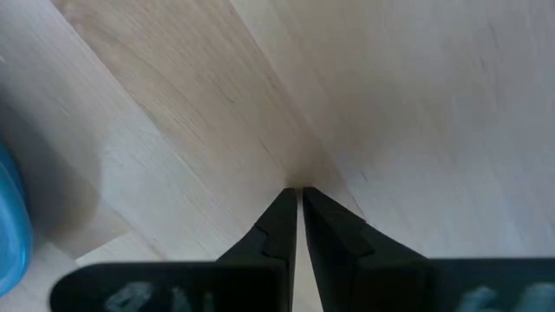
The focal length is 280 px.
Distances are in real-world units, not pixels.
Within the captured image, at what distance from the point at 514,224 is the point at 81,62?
0.555ft

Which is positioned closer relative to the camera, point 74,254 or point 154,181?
point 154,181

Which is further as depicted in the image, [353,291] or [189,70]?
[189,70]

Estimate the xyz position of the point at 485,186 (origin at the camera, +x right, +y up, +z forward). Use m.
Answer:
(0.075, -0.011, 0.101)

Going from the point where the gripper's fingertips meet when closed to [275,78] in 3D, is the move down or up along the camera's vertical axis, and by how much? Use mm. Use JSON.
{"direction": "up", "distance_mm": 44}

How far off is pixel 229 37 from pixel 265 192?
0.190 ft

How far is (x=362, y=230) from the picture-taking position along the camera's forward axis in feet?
0.236

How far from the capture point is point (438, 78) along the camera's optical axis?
0.283 feet

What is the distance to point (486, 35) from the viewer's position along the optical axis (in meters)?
0.080

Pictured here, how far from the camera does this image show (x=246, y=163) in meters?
0.107

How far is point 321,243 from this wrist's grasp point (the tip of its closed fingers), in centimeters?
2.2

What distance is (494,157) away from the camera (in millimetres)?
96

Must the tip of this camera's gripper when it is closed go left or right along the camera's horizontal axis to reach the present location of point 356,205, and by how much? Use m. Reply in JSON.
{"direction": "right", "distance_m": 0.021}

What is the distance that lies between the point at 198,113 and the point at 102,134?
0.041 metres

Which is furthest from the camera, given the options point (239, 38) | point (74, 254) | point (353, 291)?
point (74, 254)

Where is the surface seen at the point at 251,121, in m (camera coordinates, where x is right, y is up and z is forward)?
(-0.009, 0.012, 0.099)

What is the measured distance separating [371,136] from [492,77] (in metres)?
0.039

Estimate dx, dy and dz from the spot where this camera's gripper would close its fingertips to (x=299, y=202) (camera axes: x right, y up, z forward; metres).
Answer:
(-0.002, 0.001, 0.002)

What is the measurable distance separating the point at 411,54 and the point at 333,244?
2.40 inches

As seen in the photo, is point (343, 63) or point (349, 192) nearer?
point (343, 63)

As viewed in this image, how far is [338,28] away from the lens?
3.26 inches

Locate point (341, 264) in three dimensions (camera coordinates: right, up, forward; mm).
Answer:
(16, -28, 72)

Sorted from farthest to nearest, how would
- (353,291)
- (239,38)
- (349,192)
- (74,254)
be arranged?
(74,254) → (349,192) → (239,38) → (353,291)

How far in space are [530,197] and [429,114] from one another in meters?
0.051

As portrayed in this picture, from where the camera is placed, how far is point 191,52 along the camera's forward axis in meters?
0.090

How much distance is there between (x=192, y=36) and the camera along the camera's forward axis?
0.088 metres

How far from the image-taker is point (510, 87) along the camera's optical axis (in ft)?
0.279
